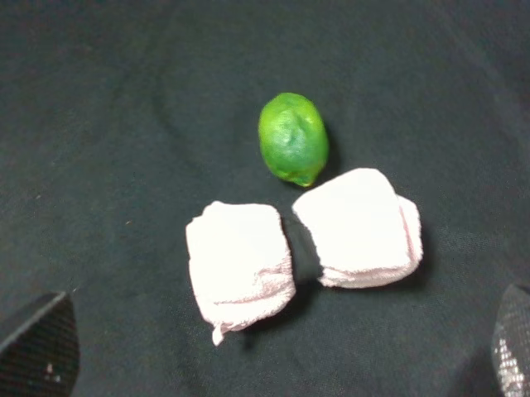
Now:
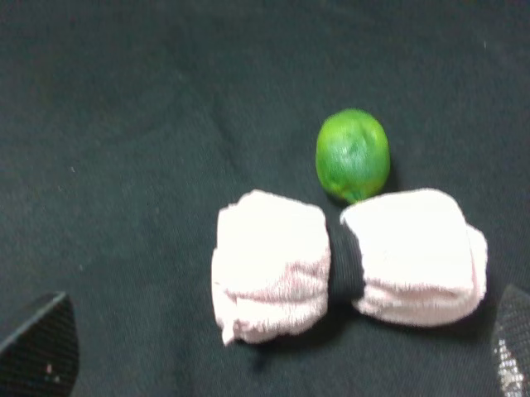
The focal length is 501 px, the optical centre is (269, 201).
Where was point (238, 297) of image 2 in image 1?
[219, 303]
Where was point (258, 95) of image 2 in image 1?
[194, 81]
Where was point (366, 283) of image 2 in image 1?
[324, 267]
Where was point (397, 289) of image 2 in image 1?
[349, 272]
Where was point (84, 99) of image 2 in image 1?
[25, 119]
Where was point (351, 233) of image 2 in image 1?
[304, 227]
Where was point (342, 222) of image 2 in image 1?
[294, 215]
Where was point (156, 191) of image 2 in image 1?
[121, 203]
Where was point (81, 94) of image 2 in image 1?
[20, 114]
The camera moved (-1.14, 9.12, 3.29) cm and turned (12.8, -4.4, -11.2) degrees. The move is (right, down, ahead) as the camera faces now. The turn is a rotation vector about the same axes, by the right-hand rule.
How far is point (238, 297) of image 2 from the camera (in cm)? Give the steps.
Same point in image 1: (219, 303)
Lens distortion: small
With the camera's turn undone = (219, 303) rotated by (-12.8, 4.4, 11.2) degrees = (224, 416)
Parallax in y = 416 - 297 = 119 px
Pixels from centre = 416 - 201 = 215 px
Depth = (focal length * move down - pixels from centre * move ahead) / parallax = (501 * 9.12 - 215 * 3.29) / 119 = (4569.12 - 707.35) / 119 = 3861.77 / 119 = 32.5 cm
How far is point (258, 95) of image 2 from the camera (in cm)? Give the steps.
Same point in image 1: (194, 81)
Lens distortion: small
With the camera's turn undone = (194, 81) rotated by (-12.8, 4.4, 11.2) degrees = (248, 187)
Parallax in y = 187 - 95 = 92 px
Pixels from centre = 187 - 201 = -14 px
Depth = (focal length * move down - pixels from centre * move ahead) / parallax = (501 * 9.12 - (-14) * 3.29) / 92 = (4569.12 - (-46.06)) / 92 = 4615.18 / 92 = 50.2 cm
